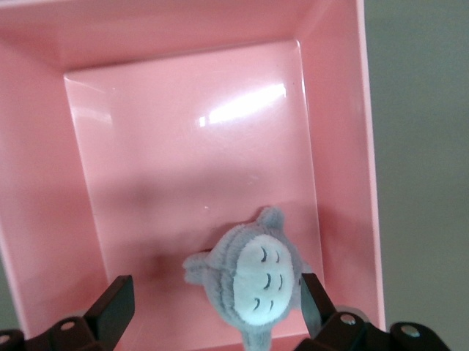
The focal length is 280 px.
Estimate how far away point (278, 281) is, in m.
0.22
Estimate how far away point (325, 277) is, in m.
0.29
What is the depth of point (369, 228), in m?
0.19
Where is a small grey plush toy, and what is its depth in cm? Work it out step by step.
Location: (250, 274)
Edges: (226, 234), (282, 320)
Size in the image = sqrt((282 - 226)^2 + (320 - 234)^2) = 103 px
Real size: about 8.2 cm
Depth = focal length * real size / size in the image = 280 * 8.2 / 103 = 22.3 cm
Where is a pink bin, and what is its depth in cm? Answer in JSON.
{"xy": [162, 120], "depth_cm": 26.2}
